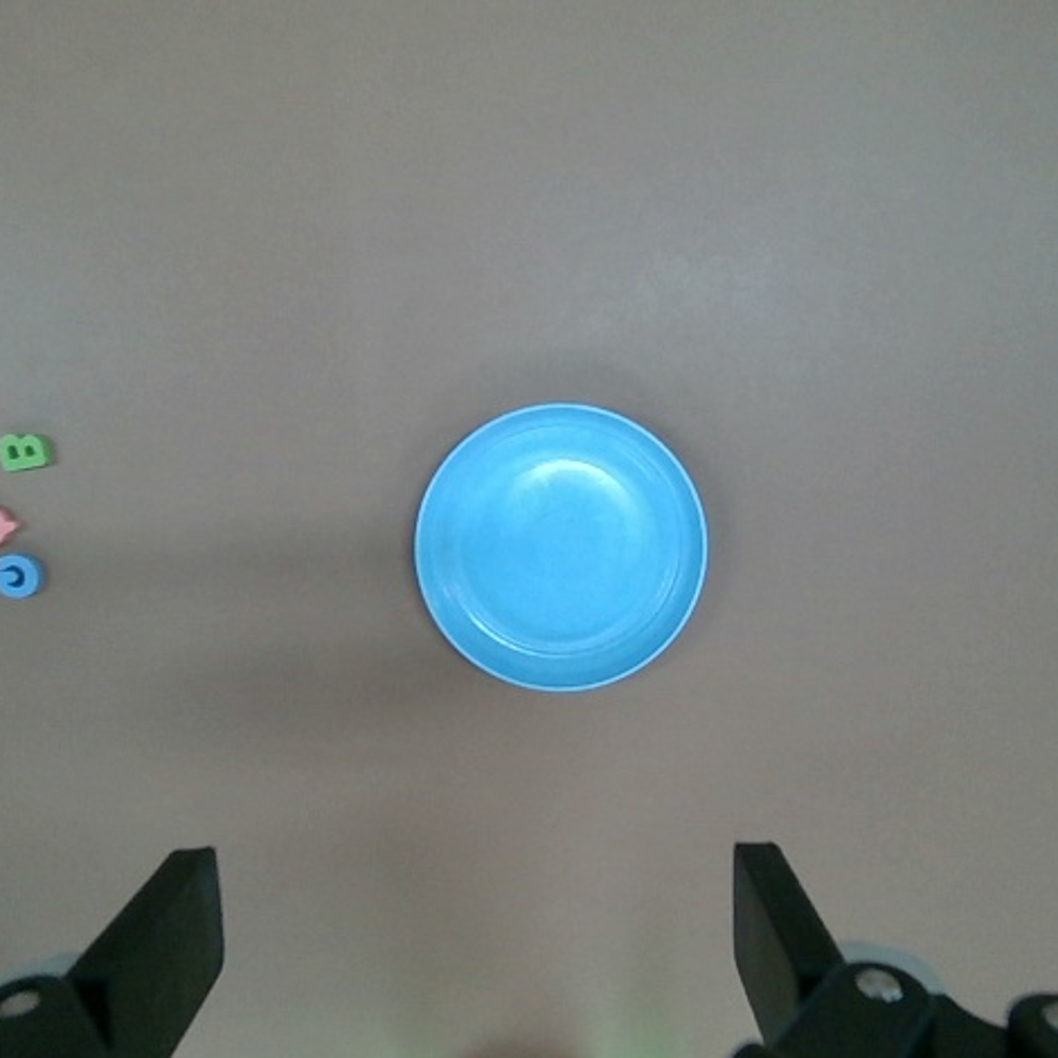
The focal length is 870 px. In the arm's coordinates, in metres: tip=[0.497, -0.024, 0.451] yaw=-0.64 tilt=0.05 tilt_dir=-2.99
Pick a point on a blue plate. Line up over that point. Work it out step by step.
Blue plate: pixel (561, 539)
Spot straight below the gripper: (536, 530)
Error right in the image: about 0.018 m
Error up in the image: about -0.006 m
Image right, in the arm's axes = (cos(yaw), sin(yaw)) = (cos(-0.64), sin(-0.64)) = (0.802, -0.597)
Image up, in the arm's axes = (-sin(yaw), cos(yaw)) = (0.597, 0.802)
Move = error right * image right + error up * image up = 0.018 * (0.802, -0.597) + (-0.006) * (0.597, 0.802) = (0.011, -0.016) m
New position = tip + move = (0.497, -0.024) + (0.011, -0.016) = (0.508, -0.040) m
Length of the move = sqrt(0.011^2 + (-0.016)^2) = 0.019 m
Already lined up (within 0.02 m)? 0.019 < 0.02, so yes
